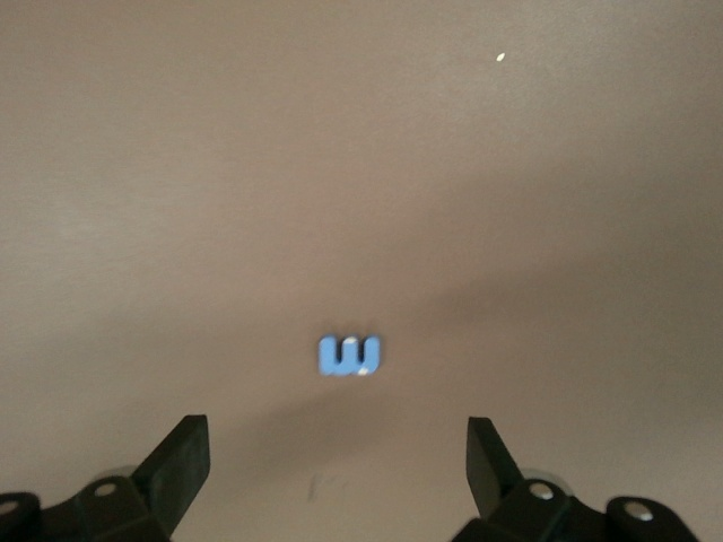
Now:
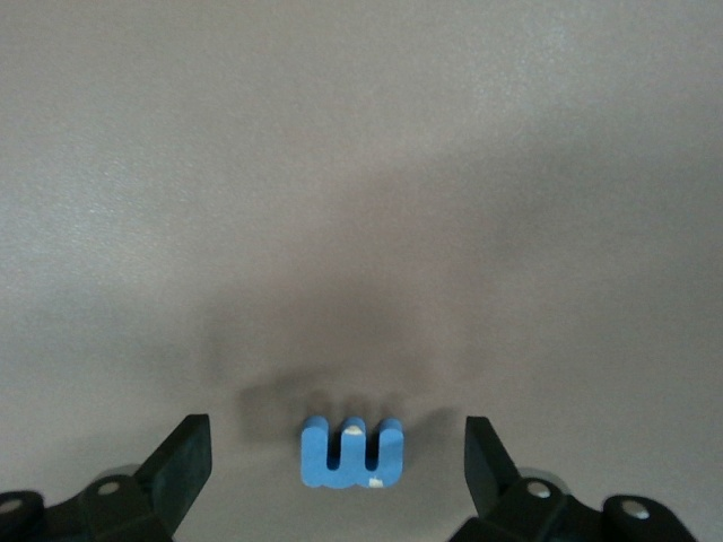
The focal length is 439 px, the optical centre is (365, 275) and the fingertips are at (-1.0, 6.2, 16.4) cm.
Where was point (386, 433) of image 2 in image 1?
[369, 340]
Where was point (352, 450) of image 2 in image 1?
[350, 353]
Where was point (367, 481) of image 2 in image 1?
[358, 371]
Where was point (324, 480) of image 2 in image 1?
[333, 369]
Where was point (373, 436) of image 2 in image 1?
[361, 344]
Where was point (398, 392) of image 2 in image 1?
[376, 319]
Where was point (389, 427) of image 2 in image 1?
[370, 338]
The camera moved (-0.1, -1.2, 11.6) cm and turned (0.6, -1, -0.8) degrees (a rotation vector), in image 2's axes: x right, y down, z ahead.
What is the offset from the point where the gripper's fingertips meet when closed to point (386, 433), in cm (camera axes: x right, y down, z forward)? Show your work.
Same point in image 1: (369, 340)
Lens distortion: small
Corrected for the turn = (369, 340) rotated by (-0.6, 1, 0.8) degrees = (376, 345)
Disparity in y = 345 - 433 = -88 px
Pixels from centre = 345 - 275 = 70 px
Depth = (focal length * move down - pixels from centre * move ahead) / disparity = (439 * (-1.2) - 70 * 11.6) / (-88) = (-526.8 - 812) / (-88) = -1338.8 / (-88) = 15.2 cm
Right of the camera = (x - centre x) * depth / focal length = (386 - 365) * 15.2 / 439 = 0.7 cm
Down from the camera = (y - centre y) * depth / focal length = (433 - 275) * 15.2 / 439 = 5.5 cm
Offset = (right, down, depth) - fingertips = (0.7, 5.5, 15.2) - (-1.0, 6.2, 16.4) = (1.7, -0.7, -1.2) cm
Is that point where the fingertips would close? yes
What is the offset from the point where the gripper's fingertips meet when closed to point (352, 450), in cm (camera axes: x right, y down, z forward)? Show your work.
Same point in image 1: (350, 353)
Lens distortion: small
Corrected for the turn = (350, 353) rotated by (-0.6, 1, 0.8) degrees = (357, 358)
Disparity in y = 358 - 450 = -92 px
Pixels from centre = 358 - 275 = 83 px
Depth = (focal length * move down - pixels from centre * move ahead) / disparity = (439 * (-1.2) - 83 * 11.6) / (-92) = (-526.8 - 962.8) / (-92) = -1489.6 / (-92) = 16.2 cm
Right of the camera = (x - centre x) * depth / focal length = (352 - 365) * 16.2 / 439 = -0.5 cm
Down from the camera = (y - centre y) * depth / focal length = (450 - 275) * 16.2 / 439 = 6.5 cm
Offset = (right, down, depth) - fingertips = (-0.5, 6.5, 16.2) - (-1.0, 6.2, 16.4) = (0.5, 0.3, -0.2) cm
Is that point where the fingertips would close? yes
